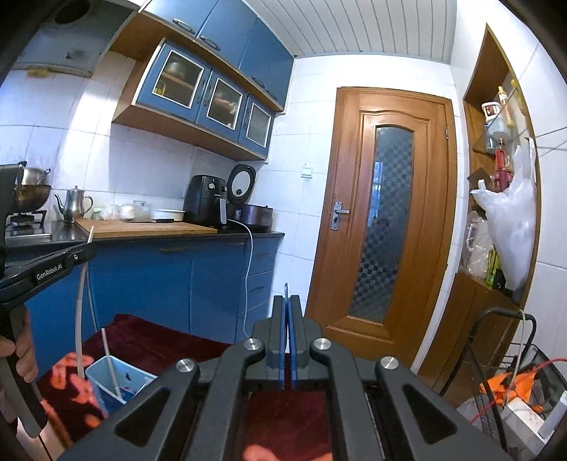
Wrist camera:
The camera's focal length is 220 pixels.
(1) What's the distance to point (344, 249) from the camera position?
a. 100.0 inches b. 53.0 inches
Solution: b. 53.0 inches
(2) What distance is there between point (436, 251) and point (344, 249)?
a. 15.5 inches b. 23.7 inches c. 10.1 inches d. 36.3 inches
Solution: b. 23.7 inches
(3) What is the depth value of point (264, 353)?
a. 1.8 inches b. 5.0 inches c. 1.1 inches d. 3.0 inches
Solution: d. 3.0 inches
